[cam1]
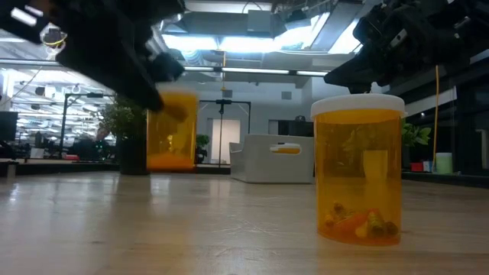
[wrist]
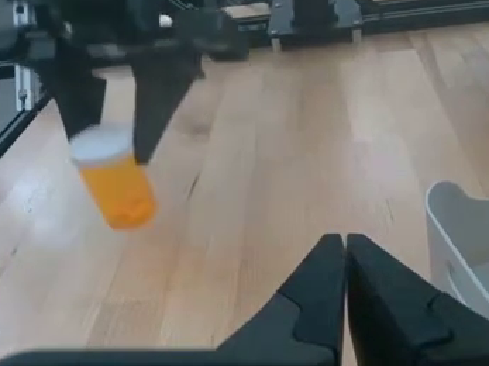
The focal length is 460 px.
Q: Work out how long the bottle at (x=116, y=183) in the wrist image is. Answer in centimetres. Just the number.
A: 7.9
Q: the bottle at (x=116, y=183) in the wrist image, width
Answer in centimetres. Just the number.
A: 3.7
